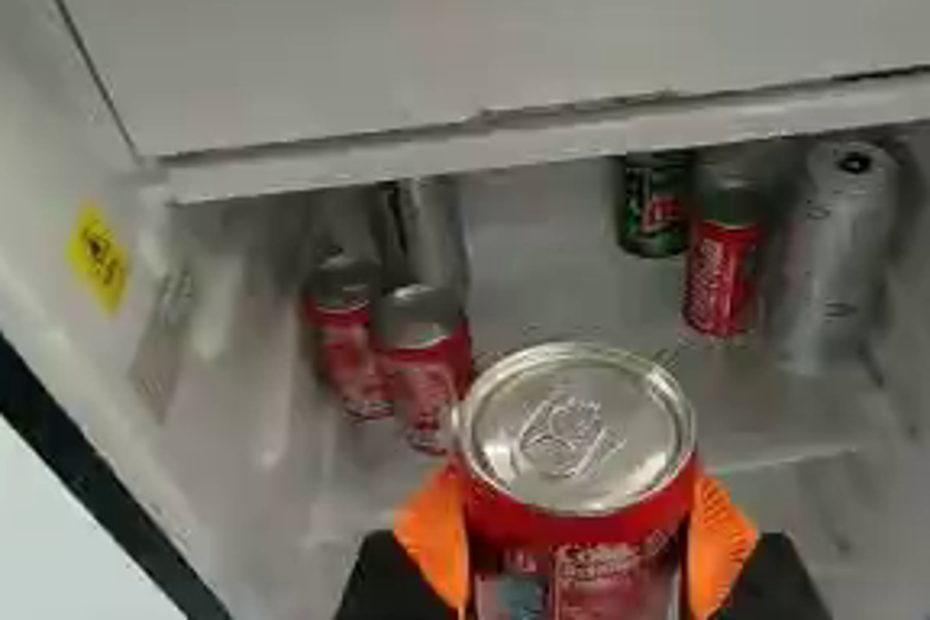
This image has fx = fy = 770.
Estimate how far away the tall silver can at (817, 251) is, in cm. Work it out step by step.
True size ~ 6.5 cm
Endpoints: (779, 241), (882, 269)
Size in pixels = sqrt((882 - 779)**2 + (269 - 241)**2) = 107 px
Distance = focal length * true size / size in pixels = 770 * 6.5 / 107 = 46.8 cm
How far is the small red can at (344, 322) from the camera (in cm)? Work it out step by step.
True size ~ 10.4 cm
Endpoints: (339, 256), (351, 410)
Size in pixels = sqrt((351 - 339)**2 + (410 - 256)**2) = 154 px
Distance = focal length * true size / size in pixels = 770 * 10.4 / 154 = 52.0 cm
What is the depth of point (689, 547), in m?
0.16
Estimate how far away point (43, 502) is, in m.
0.96
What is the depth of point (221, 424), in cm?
36.2
